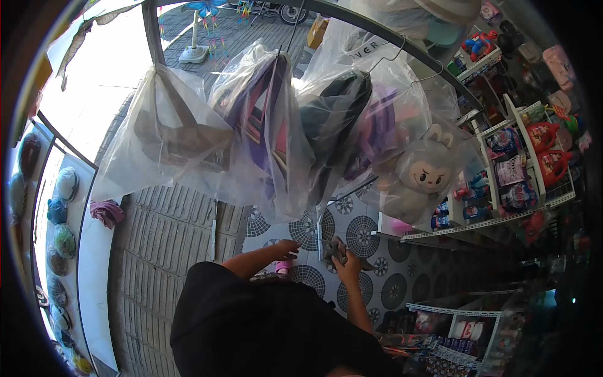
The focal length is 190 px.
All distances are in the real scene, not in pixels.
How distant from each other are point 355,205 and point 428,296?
1.504 metres

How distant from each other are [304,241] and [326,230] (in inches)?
8.30

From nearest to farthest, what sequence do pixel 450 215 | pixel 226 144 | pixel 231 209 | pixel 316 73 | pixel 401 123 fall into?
pixel 401 123
pixel 226 144
pixel 316 73
pixel 450 215
pixel 231 209

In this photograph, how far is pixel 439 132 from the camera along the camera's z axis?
40.0 cm

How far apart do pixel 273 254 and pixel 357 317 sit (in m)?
0.302

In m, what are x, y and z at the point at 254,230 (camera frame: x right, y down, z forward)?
(-0.354, 0.273, 1.303)

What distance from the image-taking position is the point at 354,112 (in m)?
0.400

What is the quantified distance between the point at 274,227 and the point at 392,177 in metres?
0.998

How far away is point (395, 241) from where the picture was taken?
1684 millimetres

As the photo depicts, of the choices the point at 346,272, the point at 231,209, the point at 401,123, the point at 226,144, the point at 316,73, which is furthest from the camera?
the point at 231,209

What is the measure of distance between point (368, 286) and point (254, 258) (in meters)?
1.376

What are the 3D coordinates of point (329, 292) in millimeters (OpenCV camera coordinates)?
(196, 798, 1363)

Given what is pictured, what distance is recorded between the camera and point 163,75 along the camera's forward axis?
25.7cm

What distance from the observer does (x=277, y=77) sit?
28.0 centimetres

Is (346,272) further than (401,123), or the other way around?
(346,272)

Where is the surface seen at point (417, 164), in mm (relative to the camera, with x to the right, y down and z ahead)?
(307, -74, 454)

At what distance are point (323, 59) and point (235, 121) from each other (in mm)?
476

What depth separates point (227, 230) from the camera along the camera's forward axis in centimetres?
124.7

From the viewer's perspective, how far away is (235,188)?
0.680 meters

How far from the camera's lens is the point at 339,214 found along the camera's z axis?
61.59 inches

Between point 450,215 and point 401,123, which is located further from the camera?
point 450,215

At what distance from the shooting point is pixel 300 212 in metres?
0.538

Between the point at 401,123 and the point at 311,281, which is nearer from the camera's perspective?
the point at 401,123
